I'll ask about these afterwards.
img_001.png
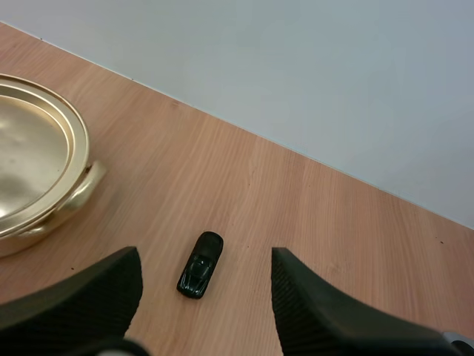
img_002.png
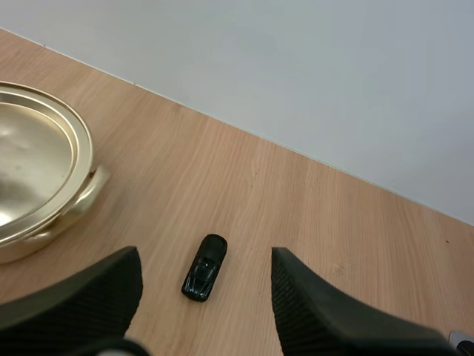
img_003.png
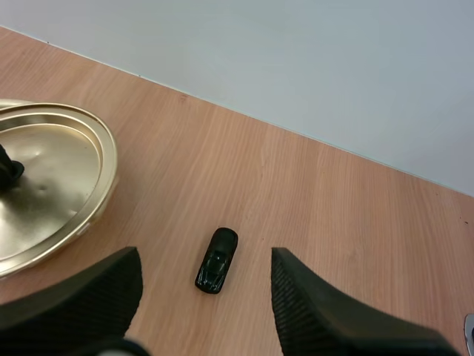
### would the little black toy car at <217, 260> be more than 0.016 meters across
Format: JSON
{"result": true}

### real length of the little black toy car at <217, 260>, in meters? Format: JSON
{"result_m": 0.067}

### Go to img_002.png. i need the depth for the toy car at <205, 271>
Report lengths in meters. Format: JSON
{"result_m": 0.278}

